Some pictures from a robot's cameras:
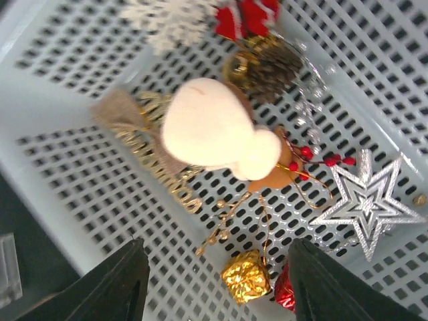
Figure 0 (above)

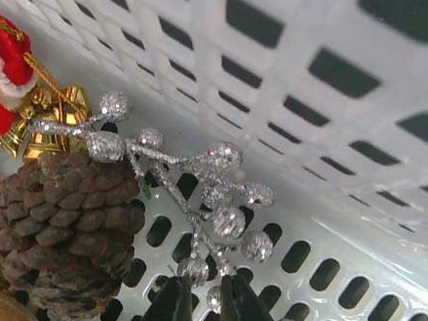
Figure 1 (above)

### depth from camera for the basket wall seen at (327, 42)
3.5 cm

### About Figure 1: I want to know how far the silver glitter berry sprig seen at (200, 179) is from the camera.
10.6 cm

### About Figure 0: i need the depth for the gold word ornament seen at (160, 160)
25.3 cm

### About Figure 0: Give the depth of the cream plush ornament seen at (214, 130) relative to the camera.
22.3 cm

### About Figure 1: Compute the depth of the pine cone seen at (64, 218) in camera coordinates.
8.5 cm

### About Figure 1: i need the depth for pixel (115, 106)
10.6 cm

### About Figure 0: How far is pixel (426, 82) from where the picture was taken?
16.2 cm

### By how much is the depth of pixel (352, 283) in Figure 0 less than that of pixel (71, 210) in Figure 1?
2.6 cm

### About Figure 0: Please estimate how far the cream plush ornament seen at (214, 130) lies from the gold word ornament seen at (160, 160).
6.5 cm

